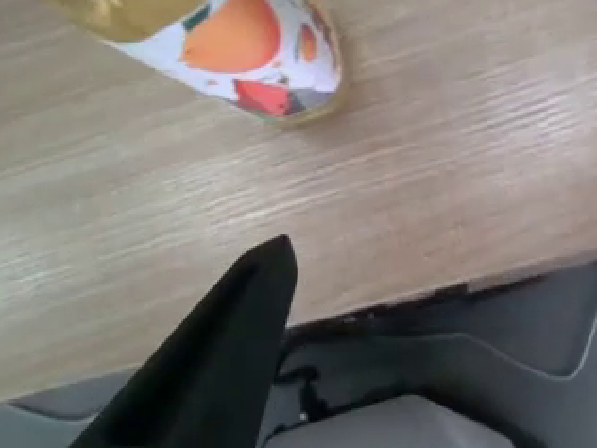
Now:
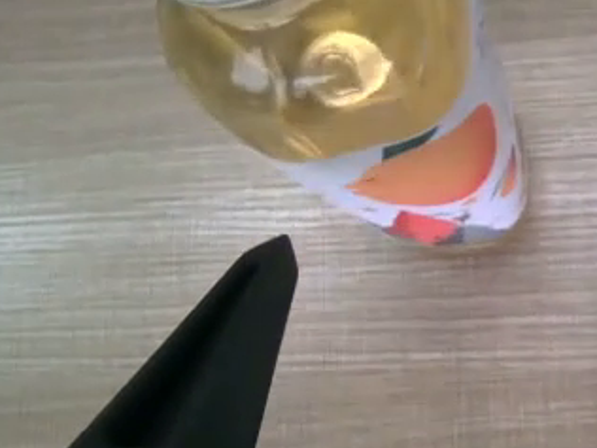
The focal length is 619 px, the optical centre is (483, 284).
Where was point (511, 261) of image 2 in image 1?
[348, 118]
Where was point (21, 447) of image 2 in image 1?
[38, 338]
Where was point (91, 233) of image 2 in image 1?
[45, 174]
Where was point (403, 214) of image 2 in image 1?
[237, 83]
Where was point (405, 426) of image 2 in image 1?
[301, 250]
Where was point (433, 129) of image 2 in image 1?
[208, 3]
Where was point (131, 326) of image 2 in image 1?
[93, 233]
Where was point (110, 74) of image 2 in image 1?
[24, 51]
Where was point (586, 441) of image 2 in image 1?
[424, 227]
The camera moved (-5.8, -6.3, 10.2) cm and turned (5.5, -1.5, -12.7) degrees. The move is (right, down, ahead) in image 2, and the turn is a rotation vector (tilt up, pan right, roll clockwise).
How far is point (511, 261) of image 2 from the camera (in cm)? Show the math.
Match in image 1: (348, 118)
Lens distortion: small
Corrected for the turn = (348, 118) rotated by (-5.5, 1.5, 12.7) degrees = (400, 157)
Parallax in x = 400 - 511 = -111 px
Pixels from centre = 400 - 483 = -83 px
Depth = (focal length · move right - pixels from centre · move ahead) / parallax = (619 · (-5.8) - (-83) · 10.2) / (-111) = (-3590.2 - (-846.6)) / (-111) = -2743.6 / (-111) = 24.7 cm
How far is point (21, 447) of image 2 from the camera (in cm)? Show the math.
Match in image 1: (38, 338)
Lens distortion: small
Corrected for the turn = (38, 338) rotated by (-5.5, 1.5, 12.7) degrees = (52, 300)
Parallax in y = 300 - 447 = -147 px
Pixels from centre = 300 - 284 = 16 px
Depth = (focal length · move down - pixels from centre · move ahead) / parallax = (619 · (-6.3) - 16 · 10.2) / (-147) = (-3899.7 - 163.2) / (-147) = -4062.9 / (-147) = 27.6 cm
